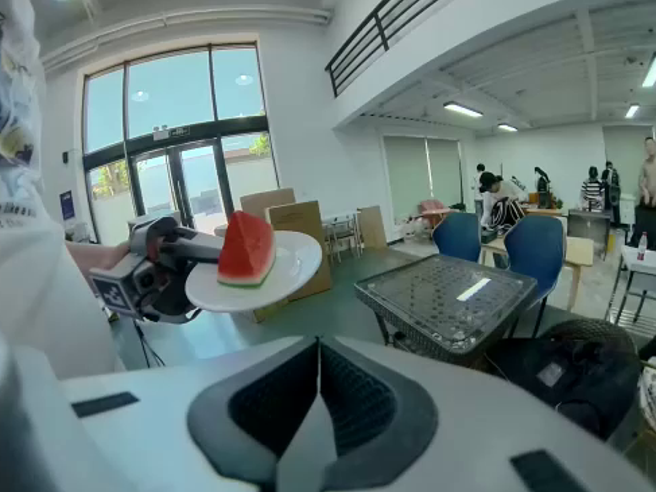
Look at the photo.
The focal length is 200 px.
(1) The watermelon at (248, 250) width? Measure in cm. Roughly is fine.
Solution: Maybe 5 centimetres.
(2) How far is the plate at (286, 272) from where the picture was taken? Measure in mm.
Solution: Close to 194 millimetres.
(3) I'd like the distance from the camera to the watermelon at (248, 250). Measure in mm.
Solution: Depth: 186 millimetres.
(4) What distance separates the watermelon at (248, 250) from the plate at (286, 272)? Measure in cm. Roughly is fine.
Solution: Around 4 centimetres.
